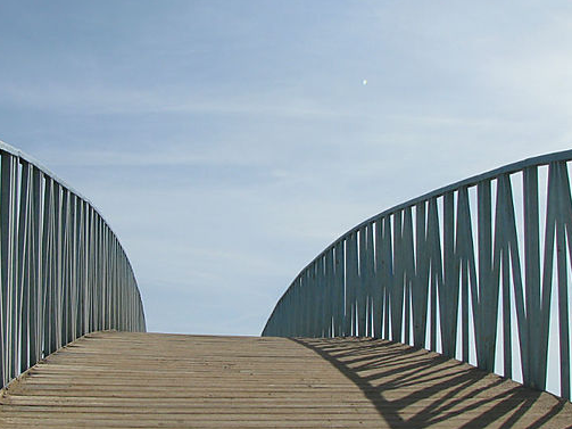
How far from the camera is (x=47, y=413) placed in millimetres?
5635

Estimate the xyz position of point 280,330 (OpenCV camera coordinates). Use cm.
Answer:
(-15, 297, 2422)

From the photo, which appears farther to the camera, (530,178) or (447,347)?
(447,347)

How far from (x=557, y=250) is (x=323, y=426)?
73.0 inches

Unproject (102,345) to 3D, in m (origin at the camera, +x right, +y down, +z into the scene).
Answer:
(-1.75, 1.25, 8.99)

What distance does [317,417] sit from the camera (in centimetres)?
585

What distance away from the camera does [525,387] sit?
259 inches

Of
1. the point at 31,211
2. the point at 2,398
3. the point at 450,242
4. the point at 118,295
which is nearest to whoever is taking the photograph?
the point at 2,398

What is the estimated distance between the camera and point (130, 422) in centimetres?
552

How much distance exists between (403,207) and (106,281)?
429cm

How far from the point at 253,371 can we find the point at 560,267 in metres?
2.66

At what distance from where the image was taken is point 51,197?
25.7 feet

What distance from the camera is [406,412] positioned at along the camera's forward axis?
5.99 metres

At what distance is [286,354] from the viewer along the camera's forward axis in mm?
8934

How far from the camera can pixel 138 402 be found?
608 cm

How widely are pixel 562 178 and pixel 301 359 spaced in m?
3.32

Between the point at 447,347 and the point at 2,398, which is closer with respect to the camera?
the point at 2,398

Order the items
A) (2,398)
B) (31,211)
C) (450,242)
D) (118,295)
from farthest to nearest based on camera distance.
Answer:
(118,295) > (450,242) > (31,211) > (2,398)

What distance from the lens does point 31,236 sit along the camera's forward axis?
277 inches

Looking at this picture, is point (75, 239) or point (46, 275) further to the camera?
point (75, 239)

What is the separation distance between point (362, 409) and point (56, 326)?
3.26 meters

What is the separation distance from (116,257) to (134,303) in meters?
4.80

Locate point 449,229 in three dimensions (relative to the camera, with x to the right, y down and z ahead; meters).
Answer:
(1.44, 0.13, 8.41)
